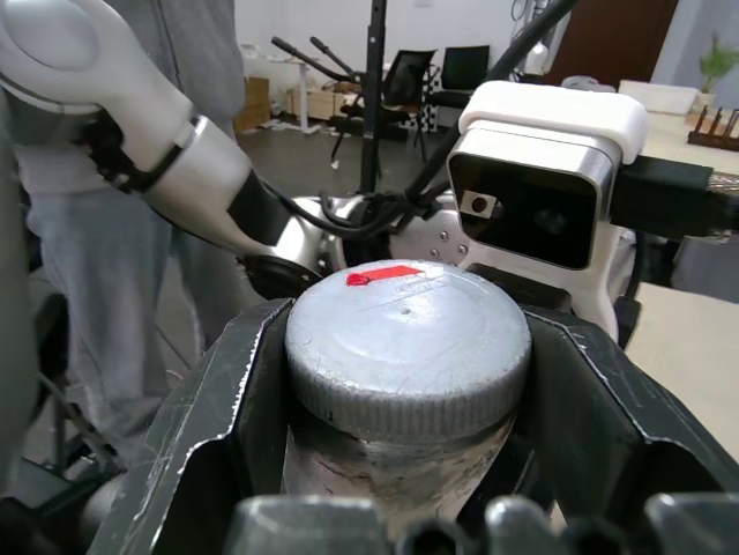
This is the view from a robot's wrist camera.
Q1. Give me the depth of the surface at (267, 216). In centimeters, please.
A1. 30 cm

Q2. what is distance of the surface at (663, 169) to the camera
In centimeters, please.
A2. 11 cm

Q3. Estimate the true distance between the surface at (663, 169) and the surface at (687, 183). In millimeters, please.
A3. 6 mm

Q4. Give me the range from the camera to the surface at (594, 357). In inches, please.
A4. 3 in

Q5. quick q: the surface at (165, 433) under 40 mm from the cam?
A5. nope

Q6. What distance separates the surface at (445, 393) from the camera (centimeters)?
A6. 7 cm

